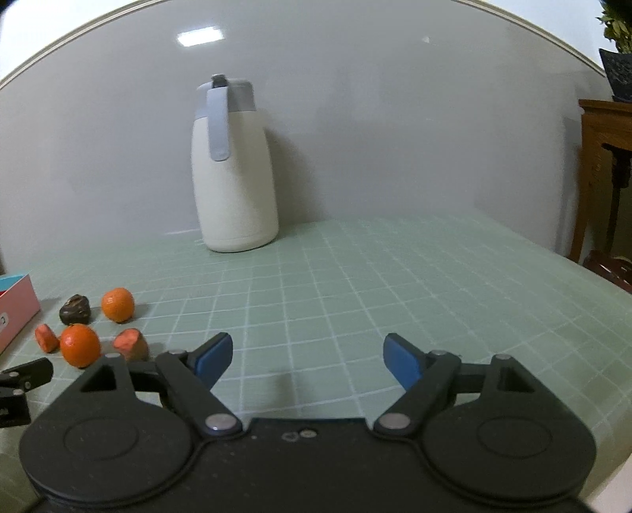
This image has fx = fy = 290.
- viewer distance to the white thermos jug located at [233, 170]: 38.0 centimetres
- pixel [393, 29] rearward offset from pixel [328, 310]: 15.4 centimetres
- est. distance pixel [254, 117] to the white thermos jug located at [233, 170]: 9.0 centimetres
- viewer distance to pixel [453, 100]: 48.9 centimetres
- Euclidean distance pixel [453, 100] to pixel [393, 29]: 19.4 centimetres
